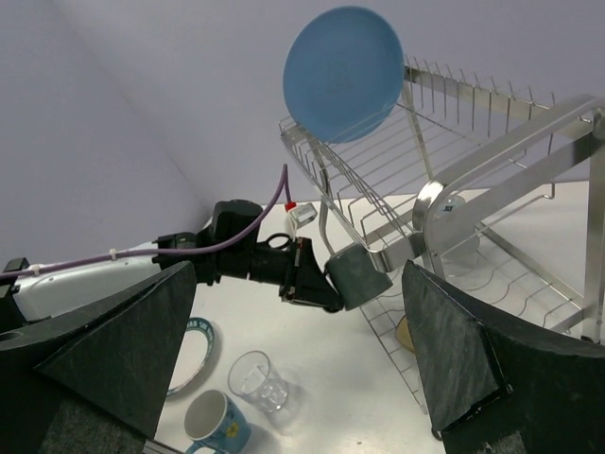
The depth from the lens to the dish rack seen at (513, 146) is 296 mm.
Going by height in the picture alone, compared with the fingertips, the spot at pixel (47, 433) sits lower.
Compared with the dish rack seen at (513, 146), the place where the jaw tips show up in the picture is lower.
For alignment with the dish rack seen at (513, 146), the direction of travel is right.
